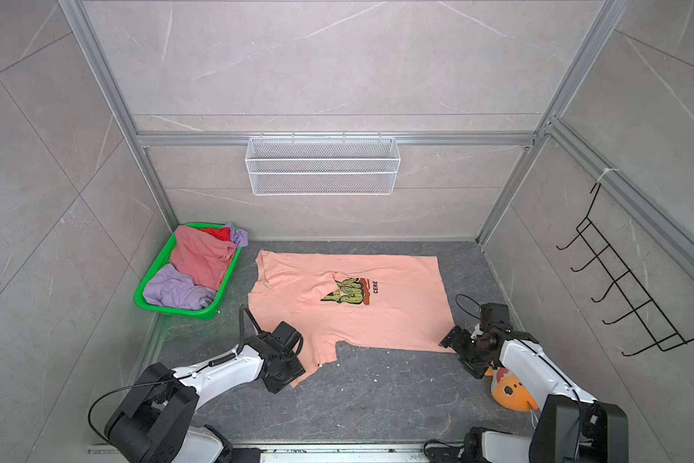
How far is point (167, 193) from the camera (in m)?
1.104
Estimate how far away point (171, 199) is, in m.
1.123
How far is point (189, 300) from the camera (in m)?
0.960
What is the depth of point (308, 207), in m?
1.150
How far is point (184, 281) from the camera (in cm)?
102.8
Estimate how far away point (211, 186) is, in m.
1.076
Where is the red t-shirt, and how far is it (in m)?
(224, 233), 1.077 m
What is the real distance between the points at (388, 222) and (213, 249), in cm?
65.0
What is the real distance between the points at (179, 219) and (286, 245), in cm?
41.6
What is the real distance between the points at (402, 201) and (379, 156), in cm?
24.0
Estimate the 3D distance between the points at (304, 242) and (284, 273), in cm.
16.6
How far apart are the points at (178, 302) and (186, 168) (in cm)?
43.4
